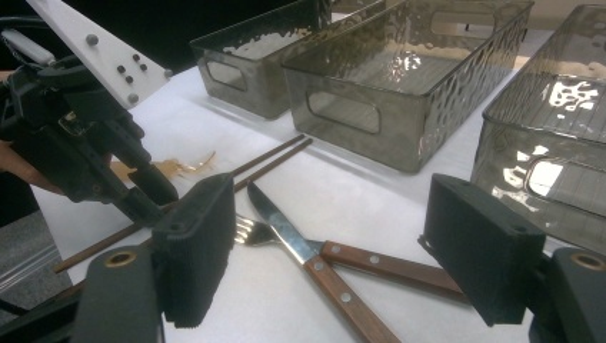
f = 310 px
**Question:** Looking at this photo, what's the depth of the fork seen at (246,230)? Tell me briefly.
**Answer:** I'd estimate 24.9 cm.

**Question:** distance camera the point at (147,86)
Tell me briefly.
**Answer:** About 20.3 cm.

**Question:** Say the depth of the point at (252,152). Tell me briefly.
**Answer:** Roughly 33.5 cm.

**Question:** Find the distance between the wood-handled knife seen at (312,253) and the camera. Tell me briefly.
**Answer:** Around 21.6 cm.

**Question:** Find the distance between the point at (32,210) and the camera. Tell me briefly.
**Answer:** Roughly 127.3 cm.

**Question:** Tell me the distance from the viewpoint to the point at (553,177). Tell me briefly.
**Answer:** I'd estimate 23.3 cm.

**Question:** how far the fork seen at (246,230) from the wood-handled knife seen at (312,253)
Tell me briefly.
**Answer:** About 6.2 cm, straight-line.

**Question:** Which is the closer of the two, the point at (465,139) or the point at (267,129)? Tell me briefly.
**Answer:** The point at (465,139) is nearer the lens.

